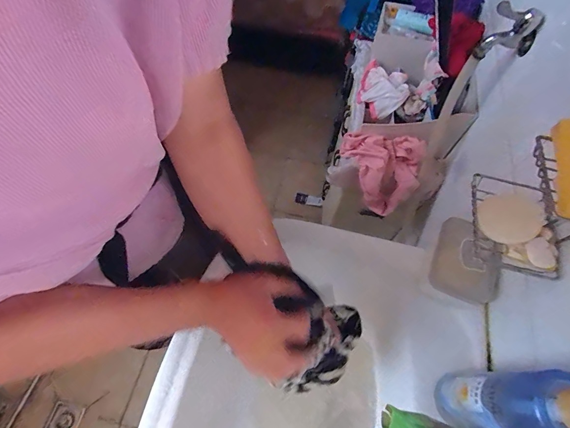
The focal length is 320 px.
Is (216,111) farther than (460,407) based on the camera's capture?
No

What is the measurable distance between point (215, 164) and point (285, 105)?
5.101 ft

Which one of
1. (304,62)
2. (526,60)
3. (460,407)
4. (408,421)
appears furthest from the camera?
(304,62)

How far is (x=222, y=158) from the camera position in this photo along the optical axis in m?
0.35

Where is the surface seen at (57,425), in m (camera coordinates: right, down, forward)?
(-0.785, 0.727, 1.104)

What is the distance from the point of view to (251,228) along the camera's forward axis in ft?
1.22

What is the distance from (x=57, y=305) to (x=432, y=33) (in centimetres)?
90.7

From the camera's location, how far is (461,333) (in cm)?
46.4

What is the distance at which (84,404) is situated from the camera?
1.14 metres

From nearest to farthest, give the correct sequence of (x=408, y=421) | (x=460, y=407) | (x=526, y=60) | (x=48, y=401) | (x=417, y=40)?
(x=408, y=421), (x=460, y=407), (x=526, y=60), (x=417, y=40), (x=48, y=401)

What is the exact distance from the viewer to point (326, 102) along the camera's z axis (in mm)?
1752

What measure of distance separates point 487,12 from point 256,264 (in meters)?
0.82

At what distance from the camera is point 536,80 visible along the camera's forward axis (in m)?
0.53

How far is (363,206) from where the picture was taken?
98.2 centimetres

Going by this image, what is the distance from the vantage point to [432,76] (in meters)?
0.74

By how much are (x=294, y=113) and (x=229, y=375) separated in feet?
4.89

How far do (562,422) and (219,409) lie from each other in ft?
1.50

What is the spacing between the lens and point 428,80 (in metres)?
0.75

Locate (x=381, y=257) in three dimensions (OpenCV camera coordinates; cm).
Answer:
(16.0, 7.1, 53.9)

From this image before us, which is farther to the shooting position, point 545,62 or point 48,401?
point 48,401

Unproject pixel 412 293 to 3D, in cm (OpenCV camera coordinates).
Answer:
(20.1, 12.5, 51.2)

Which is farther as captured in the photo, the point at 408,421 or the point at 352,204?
the point at 352,204

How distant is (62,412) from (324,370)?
1203 millimetres
